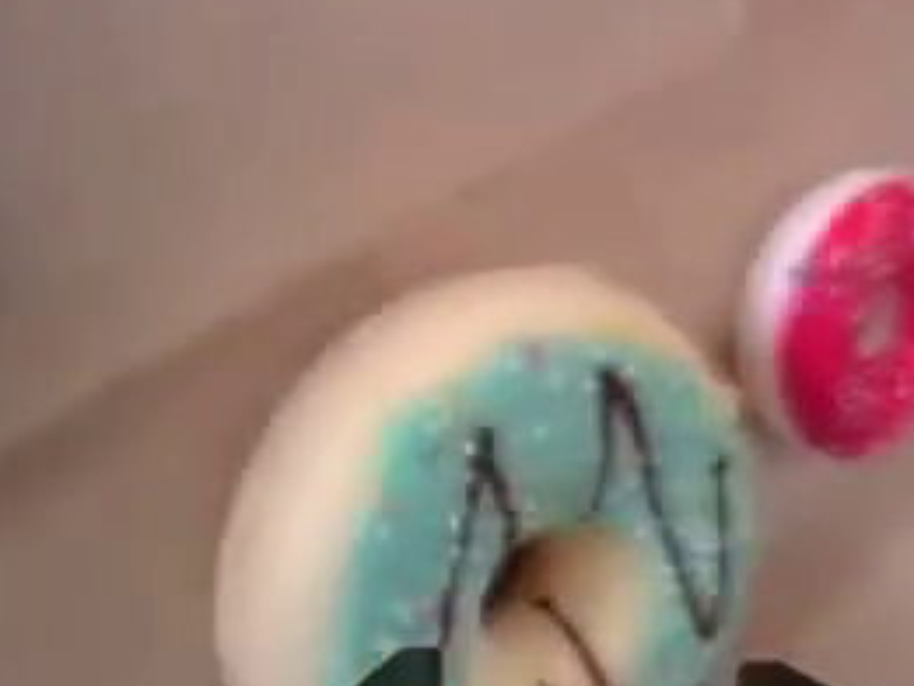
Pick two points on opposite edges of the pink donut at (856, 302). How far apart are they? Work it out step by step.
Physical span: about 4.6 cm
Edges: (816, 447), (885, 172)
Span in the image = sqrt((885 - 816)^2 + (447 - 172)^2) = 284 px
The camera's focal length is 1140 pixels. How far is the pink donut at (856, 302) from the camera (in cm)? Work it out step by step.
Depth = focal length * physical span / span in the image = 1140 * 4.6 / 284 = 18.5 cm
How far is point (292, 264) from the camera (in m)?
0.139
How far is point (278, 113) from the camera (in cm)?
13.2
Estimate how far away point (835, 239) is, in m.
0.179
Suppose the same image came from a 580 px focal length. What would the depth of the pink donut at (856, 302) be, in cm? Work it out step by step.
Depth = focal length * physical span / span in the image = 580 * 4.6 / 284 = 9.4 cm
